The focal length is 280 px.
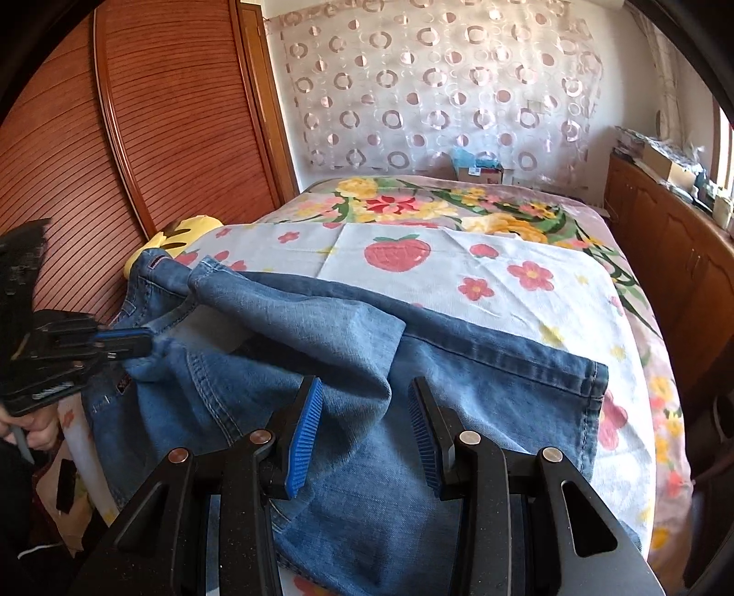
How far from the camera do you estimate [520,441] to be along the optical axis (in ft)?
0.489

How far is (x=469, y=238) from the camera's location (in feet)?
1.150

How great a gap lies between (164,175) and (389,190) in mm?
943

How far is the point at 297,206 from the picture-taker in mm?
1125

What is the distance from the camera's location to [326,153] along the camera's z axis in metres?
1.937

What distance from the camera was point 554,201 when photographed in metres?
1.031

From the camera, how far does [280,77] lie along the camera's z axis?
153.1cm

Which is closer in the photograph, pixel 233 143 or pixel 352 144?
pixel 233 143

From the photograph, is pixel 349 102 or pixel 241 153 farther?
pixel 349 102

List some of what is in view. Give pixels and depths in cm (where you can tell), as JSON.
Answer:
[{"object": "wooden wardrobe", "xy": [161, 115], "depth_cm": 58.9}, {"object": "wooden cabinet", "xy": [665, 239]}, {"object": "tissue box", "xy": [477, 170], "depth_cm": 150.7}, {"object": "floral sheet", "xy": [528, 284], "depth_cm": 27.4}]

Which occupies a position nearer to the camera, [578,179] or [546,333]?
[546,333]

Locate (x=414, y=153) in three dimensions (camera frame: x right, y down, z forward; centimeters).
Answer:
(36.2, -113.7, 174.3)

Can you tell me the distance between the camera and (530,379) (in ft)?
0.588

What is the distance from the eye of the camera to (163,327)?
0.234 m

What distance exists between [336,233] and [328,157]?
1.931 metres

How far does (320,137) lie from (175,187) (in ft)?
4.828

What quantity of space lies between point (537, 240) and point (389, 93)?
146.9 centimetres

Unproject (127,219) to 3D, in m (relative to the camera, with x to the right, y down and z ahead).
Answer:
(-0.736, -0.297, 0.622)
